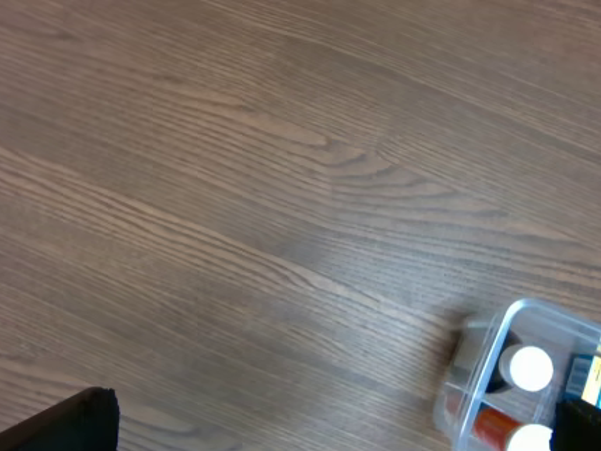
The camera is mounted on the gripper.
Compared to 20 mm, is the white cap at x=526, y=363 wider?
yep
